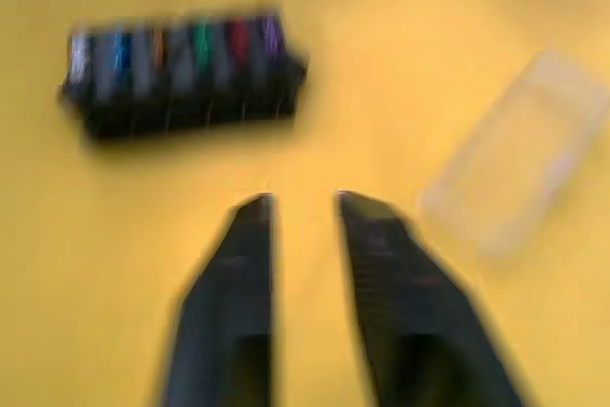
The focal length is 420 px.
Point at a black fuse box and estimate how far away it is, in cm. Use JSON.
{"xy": [157, 76], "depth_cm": 18.8}
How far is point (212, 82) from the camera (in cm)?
19.0
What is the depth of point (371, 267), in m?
0.069
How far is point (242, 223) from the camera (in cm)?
8.4
